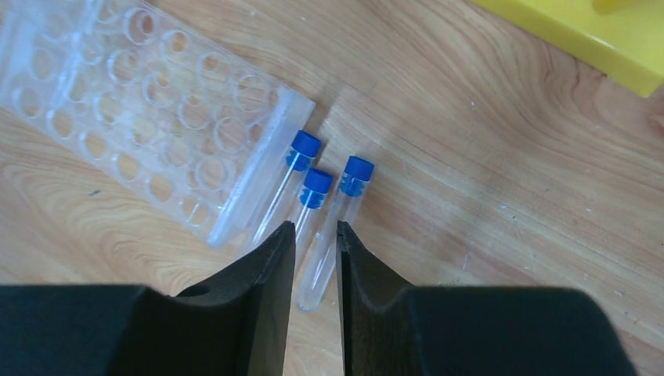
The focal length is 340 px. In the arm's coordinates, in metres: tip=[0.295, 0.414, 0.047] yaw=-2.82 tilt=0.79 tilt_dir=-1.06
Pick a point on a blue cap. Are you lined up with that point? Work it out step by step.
Blue cap: at (358, 168)
Going straight down, the gripper lands at: (325, 220)
Gap right in the image ≈ 0.017 m
Gap up in the image ≈ 0.027 m
Image right, in the arm's axes = (cos(yaw), sin(yaw)) = (cos(-2.82), sin(-2.82)) = (-0.949, -0.316)
Image up, in the arm's axes = (-sin(yaw), cos(yaw)) = (0.316, -0.949)
Move = gap right × image right + gap up × image up = 0.017 × (-0.949, -0.316) + 0.027 × (0.316, -0.949) = (-0.008, -0.031) m
New position = tip + move = (0.295, 0.414) + (-0.008, -0.031) = (0.287, 0.383) m
Length of the move = √((-0.008)² + (-0.031)²) = 0.032 m
Lined up (within 0.02 m)? 0.032 ≥ 0.02, so no
